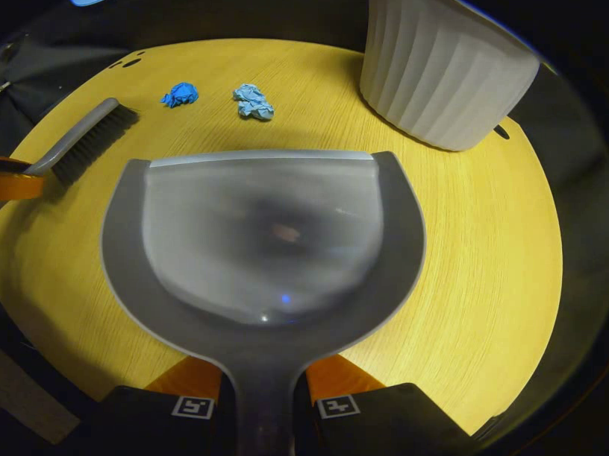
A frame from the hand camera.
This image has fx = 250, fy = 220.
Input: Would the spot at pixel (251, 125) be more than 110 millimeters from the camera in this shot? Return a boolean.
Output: True
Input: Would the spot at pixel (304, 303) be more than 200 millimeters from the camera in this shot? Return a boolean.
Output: False
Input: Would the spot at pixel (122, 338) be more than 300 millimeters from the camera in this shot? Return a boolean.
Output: False
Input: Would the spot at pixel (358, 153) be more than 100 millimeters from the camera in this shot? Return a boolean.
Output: True
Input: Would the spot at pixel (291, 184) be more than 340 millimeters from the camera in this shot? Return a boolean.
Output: False
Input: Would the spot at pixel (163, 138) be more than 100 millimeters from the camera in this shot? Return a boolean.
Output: True
